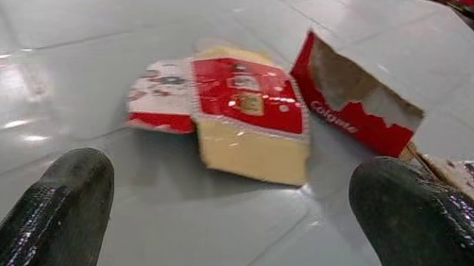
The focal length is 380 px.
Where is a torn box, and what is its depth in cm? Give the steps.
Pixel: (357, 102)
Edges: (297, 60), (409, 141)
Size in the image = √((409 − 297)² + (141 − 60)²) = 138 px
Real size ≈ 10.0 cm
Depth = focal length × real size / size in the image = 380 × 10.0 / 138 = 27.5 cm
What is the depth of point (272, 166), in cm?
21.6
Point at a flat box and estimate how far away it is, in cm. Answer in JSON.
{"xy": [239, 106], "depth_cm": 23.9}
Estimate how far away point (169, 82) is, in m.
0.256
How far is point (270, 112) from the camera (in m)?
0.243
